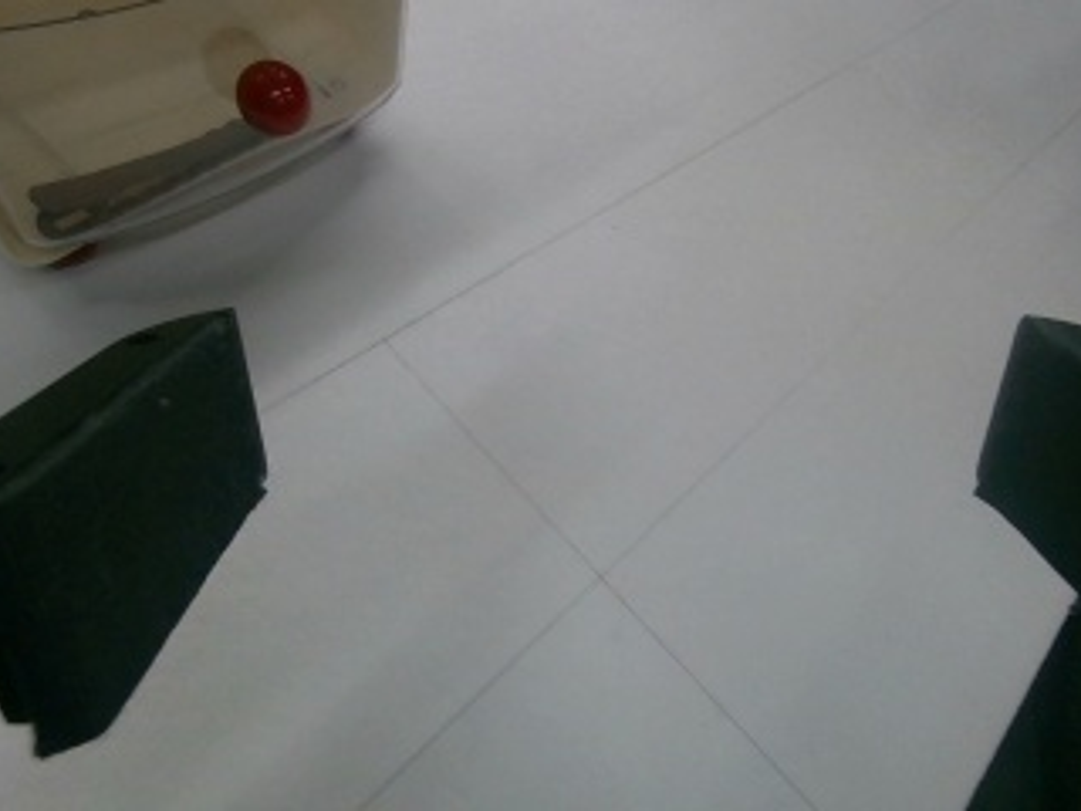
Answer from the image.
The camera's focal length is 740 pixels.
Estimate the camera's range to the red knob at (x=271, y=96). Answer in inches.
The red knob at (x=271, y=96) sits about 7 in away.

